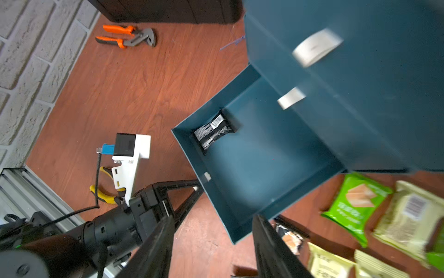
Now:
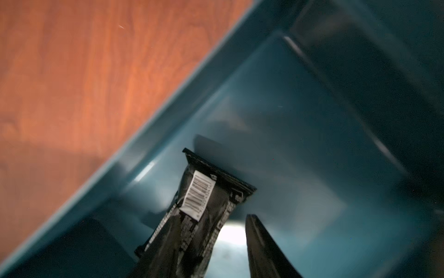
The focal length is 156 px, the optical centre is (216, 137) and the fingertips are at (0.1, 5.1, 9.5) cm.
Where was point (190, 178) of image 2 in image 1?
[217, 116]
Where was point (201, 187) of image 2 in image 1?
[218, 119]
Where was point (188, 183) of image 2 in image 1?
[216, 117]
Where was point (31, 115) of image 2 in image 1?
[174, 100]
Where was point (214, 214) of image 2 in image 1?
[220, 129]
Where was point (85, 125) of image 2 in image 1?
[191, 104]
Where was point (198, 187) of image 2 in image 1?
[218, 119]
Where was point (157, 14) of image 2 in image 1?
[223, 69]
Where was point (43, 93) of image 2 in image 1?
[179, 93]
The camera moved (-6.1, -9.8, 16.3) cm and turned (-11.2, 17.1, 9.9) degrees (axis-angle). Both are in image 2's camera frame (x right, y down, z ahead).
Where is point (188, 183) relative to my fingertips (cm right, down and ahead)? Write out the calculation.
In image 1: (216, 117)
Lens distortion: small, but non-square pixels can throw off triangulation
Estimated depth ≈ 9.6 cm
Right of the camera ≈ -1.7 cm
Down from the camera ≈ 2.6 cm
Offset = (right, down, depth) − fingertips = (-1.7, 2.6, 9.6) − (0.1, 5.1, 9.5) = (-1.8, -2.5, 0.1) cm
Would closing now pinch that exact spot? no
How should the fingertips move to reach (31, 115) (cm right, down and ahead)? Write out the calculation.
In image 1: (174, 100)
Lens distortion: small
Corrected for the turn = (174, 100) rotated by (11.2, -17.1, -9.9) degrees = (102, 71)
Shift in x = 102 − 31 = 71 px
Pixels from centre = 102 − 216 = -114 px
Depth = (focal length × move right − pixels from centre × move ahead) ÷ shift = (156 × (-6.1) − (-114) × 16.3) ÷ 71 = (-951.6 − (-1858.2)) ÷ 71 = 906.6 ÷ 71 = 12.8 cm
Right of the camera = (x − centre x) × depth ÷ focal length = (31 − 216) × 12.8 ÷ 156 = -15.2 cm
Down from the camera = (y − centre y) × depth ÷ focal length = (115 − 137) × 12.8 ÷ 156 = -1.8 cm
Offset = (right, down, depth) − fingertips = (-15.2, -1.8, 12.8) − (0.1, 5.1, 9.5) = (-15.3, -6.9, 3.3) cm
Would closing now pinch that exact spot? no
